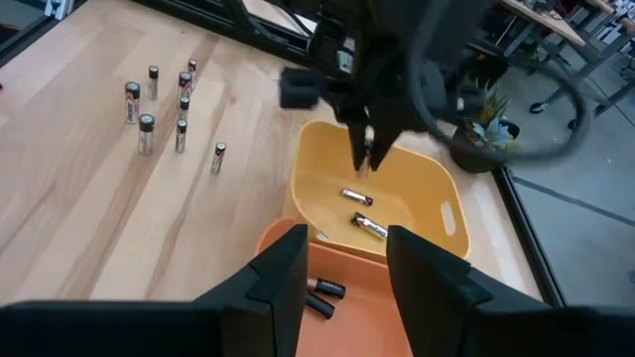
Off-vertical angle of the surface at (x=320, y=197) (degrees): 89
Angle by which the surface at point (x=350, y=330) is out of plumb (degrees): 89
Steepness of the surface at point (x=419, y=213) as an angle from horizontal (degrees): 82
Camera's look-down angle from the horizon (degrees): 46
